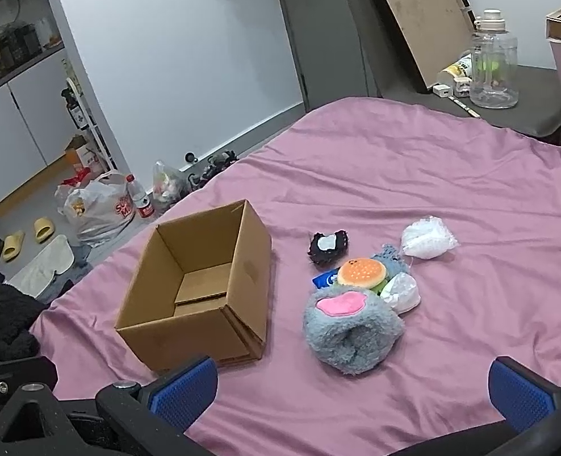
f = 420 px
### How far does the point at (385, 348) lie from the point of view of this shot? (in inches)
Approximately 16 in.

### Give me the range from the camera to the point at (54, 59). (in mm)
I'd estimate 2213 mm.

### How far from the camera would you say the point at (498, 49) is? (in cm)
Depth: 76 cm.

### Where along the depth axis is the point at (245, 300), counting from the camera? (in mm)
It's 454 mm away.

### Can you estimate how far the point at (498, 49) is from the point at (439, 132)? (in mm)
Best guess: 266 mm.

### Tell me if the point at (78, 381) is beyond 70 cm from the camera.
No

